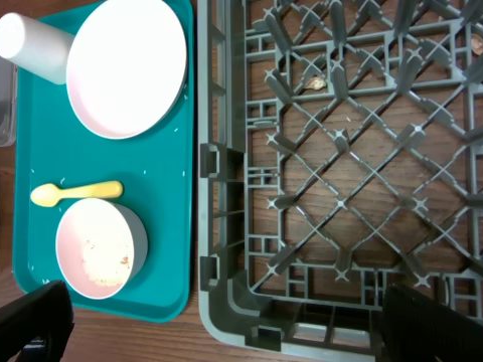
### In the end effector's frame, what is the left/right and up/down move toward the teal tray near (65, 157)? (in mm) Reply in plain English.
The gripper should go 232mm to the left and 94mm down.

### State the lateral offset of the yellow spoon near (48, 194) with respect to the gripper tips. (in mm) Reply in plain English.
My estimate is 252mm to the left.

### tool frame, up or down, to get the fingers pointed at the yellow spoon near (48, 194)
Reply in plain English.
Move the gripper down.

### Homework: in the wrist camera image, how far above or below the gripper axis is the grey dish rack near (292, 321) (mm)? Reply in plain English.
Target offset 161mm down.

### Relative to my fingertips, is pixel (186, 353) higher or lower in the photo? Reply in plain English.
In the photo, pixel (186, 353) appears lower than the fingertips.

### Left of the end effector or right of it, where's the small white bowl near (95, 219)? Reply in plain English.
Confirmed: left.

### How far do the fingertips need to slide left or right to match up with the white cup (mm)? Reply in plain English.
From here, 240mm to the left.

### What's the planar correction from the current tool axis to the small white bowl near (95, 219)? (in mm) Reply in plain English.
Shift 166mm to the left and 146mm down.

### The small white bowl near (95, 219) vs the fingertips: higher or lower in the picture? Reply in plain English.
The small white bowl near (95, 219) is higher in the picture.

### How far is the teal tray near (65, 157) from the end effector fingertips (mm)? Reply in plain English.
I estimate 444mm.

